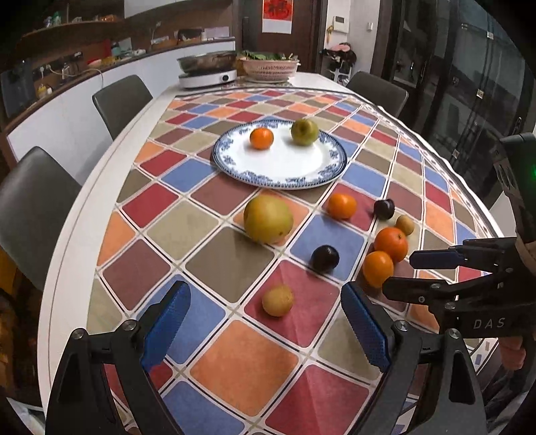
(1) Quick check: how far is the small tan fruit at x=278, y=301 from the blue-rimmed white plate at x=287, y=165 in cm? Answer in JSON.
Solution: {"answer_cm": 21.0}
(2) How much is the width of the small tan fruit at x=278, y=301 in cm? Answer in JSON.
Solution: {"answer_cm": 2.7}
